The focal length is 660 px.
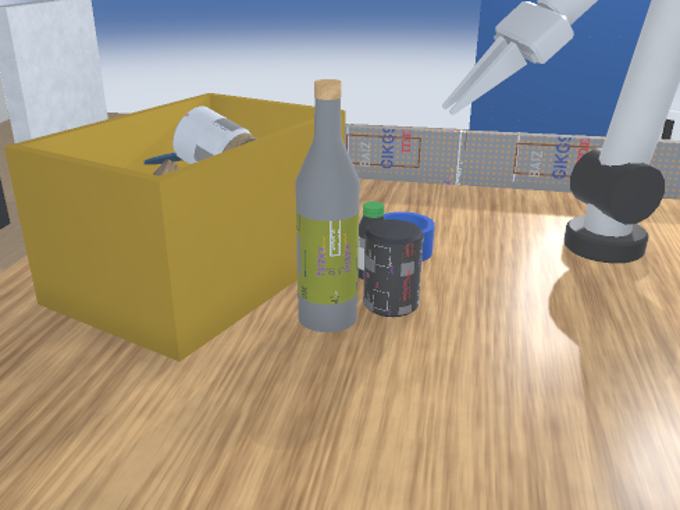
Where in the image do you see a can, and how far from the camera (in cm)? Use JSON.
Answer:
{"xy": [392, 267], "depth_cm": 82.0}

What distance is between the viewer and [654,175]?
96.6 centimetres

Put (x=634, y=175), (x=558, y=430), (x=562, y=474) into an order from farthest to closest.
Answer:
(x=634, y=175) > (x=558, y=430) > (x=562, y=474)

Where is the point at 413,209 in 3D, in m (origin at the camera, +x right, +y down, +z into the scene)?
(0.135, -0.084, 1.211)

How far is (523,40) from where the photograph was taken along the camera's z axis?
842 millimetres

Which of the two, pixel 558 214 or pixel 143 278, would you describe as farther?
pixel 558 214

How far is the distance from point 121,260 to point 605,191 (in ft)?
2.240

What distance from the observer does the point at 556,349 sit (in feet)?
2.598

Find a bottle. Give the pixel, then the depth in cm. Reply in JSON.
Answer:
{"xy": [327, 221], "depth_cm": 75.6}

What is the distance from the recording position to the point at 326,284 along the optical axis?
2.592ft

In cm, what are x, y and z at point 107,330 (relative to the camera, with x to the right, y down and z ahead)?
(-29.1, 9.4, 80.9)

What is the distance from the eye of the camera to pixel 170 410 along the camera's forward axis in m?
0.675

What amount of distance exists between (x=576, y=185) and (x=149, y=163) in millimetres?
647

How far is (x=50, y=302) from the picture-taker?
0.855 meters

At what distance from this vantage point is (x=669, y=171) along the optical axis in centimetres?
127.7

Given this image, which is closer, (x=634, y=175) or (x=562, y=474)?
(x=562, y=474)

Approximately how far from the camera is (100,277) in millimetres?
775

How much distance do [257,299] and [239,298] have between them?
42 millimetres

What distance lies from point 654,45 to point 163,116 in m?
0.702
